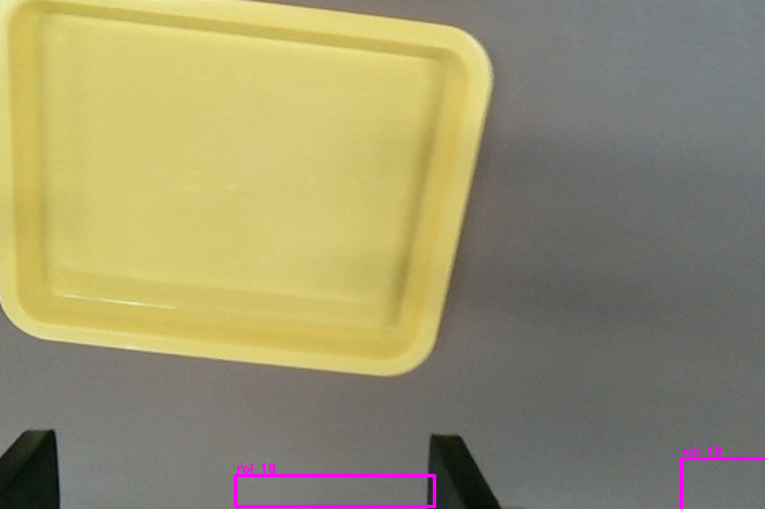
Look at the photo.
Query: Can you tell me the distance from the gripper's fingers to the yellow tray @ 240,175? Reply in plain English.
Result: It measures 32.1 cm.
